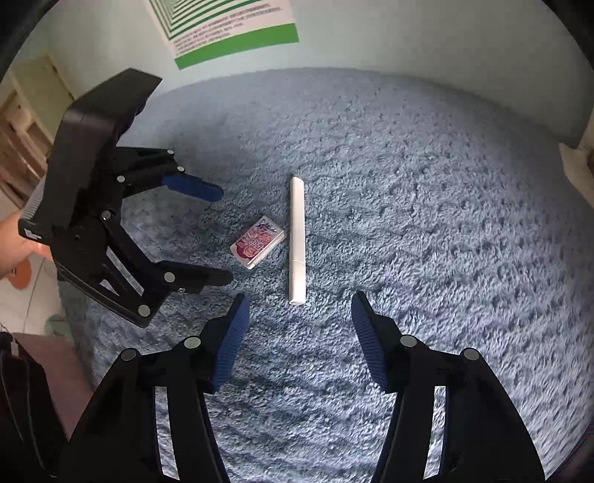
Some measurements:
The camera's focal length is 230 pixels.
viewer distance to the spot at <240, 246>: 19 cm
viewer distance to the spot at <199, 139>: 32 cm
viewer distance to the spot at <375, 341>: 8 cm
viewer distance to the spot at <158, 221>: 25 cm
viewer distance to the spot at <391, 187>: 20 cm
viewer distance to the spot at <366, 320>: 9 cm
